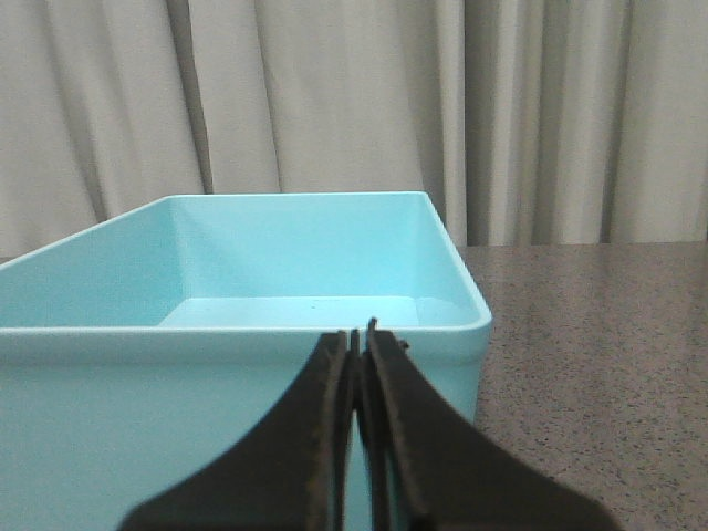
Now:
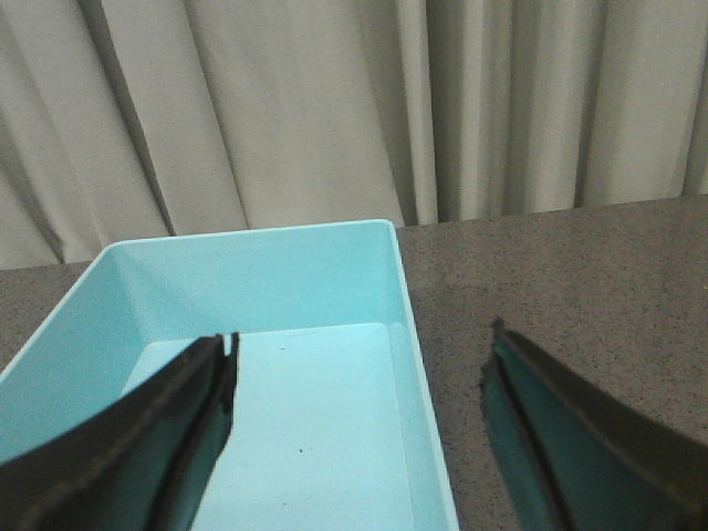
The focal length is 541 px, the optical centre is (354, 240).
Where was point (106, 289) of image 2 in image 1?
[162, 231]
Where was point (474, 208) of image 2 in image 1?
[502, 233]
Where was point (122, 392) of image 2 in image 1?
[161, 328]
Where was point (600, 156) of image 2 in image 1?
[625, 194]
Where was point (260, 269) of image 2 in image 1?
[301, 231]
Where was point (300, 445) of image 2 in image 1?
hidden
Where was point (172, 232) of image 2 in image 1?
hidden
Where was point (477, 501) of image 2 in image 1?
[500, 410]
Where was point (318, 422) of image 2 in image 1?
hidden
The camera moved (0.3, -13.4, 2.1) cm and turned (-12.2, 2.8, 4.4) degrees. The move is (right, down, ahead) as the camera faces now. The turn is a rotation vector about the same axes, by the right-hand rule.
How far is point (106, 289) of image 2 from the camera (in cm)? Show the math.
Match in image 1: (162, 231)
Lens distortion: small
Corrected for the turn = (162, 231) rotated by (12.2, -2.8, -4.4) degrees = (122, 129)
Disparity in y = 129 − 289 = -160 px
Pixels from centre = 129 − 240 = -111 px
Depth = (focal length × move down − pixels from centre × move ahead) ÷ disparity = (541 × (-13.4) − (-111) × 2.1) ÷ (-160) = (-7249.4 − (-233.1)) ÷ (-160) = -7016.3 ÷ (-160) = 43.9 cm
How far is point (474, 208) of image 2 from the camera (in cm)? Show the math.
Match in image 1: (502, 233)
Lens distortion: small
Corrected for the turn = (502, 233) rotated by (12.2, -2.8, -4.4) degrees = (472, 106)
Disparity in y = 106 − 208 = -102 px
Pixels from centre = 106 − 240 = -134 px
Depth = (focal length × move down − pixels from centre × move ahead) ÷ disparity = (541 × (-13.4) − (-134) × 2.1) ÷ (-102) = (-7249.4 − (-281.4)) ÷ (-102) = -6968 ÷ (-102) = 68.3 cm
